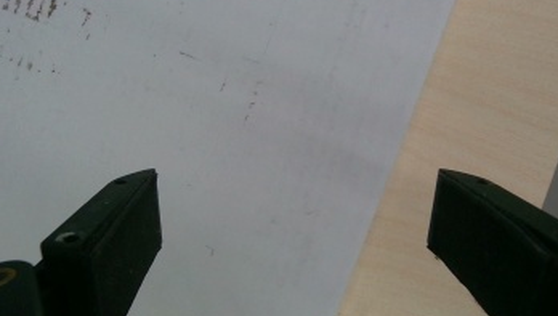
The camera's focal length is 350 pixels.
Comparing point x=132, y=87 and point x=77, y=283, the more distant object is point x=132, y=87.
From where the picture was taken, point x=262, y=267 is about 26.2 centimetres away.
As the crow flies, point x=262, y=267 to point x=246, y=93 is 13.5 centimetres.
